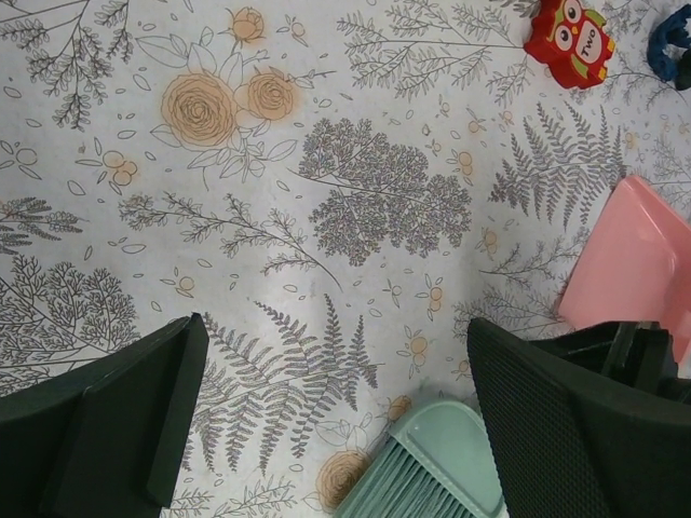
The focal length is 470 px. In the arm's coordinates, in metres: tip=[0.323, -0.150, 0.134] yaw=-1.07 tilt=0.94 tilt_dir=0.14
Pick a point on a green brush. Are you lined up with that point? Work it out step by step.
Green brush: at (431, 479)
Spot straight below the gripper: (239, 293)
Gap right in the image ≈ 0.135 m
Gap up in the image ≈ -0.135 m
Image right, in the arm's axes = (cos(yaw), sin(yaw)) = (cos(-1.07), sin(-1.07)) = (0.480, -0.877)
Image up, in the arm's axes = (-sin(yaw), cos(yaw)) = (0.877, 0.480)
Move = gap right * image right + gap up * image up = 0.135 * (0.480, -0.877) + (-0.135) * (0.877, 0.480) = (-0.054, -0.183) m
Goal = tip + move = (0.323, -0.150) + (-0.054, -0.183) = (0.269, -0.333) m
Distance to move = sqrt((-0.054)^2 + (-0.183)^2) = 0.191 m
Lined up (within 0.02 m)? 0.191 >= 0.02, so no
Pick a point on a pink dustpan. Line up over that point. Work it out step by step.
Pink dustpan: at (645, 272)
Spot straight below the gripper: (239, 293)
Gap right in the image ≈ 0.363 m
Gap up in the image ≈ 0.007 m
Image right, in the arm's axes = (cos(yaw), sin(yaw)) = (cos(-1.07), sin(-1.07)) = (0.480, -0.877)
Image up, in the arm's axes = (-sin(yaw), cos(yaw)) = (0.877, 0.480)
Move = gap right * image right + gap up * image up = 0.363 * (0.480, -0.877) + 0.007 * (0.877, 0.480) = (0.180, -0.315) m
Goal = tip + move = (0.323, -0.150) + (0.180, -0.315) = (0.503, -0.465) m
Distance to move = sqrt(0.180^2 + (-0.315)^2) = 0.363 m
Lined up to begin with (within 0.02 m)? 0.363 >= 0.02, so no
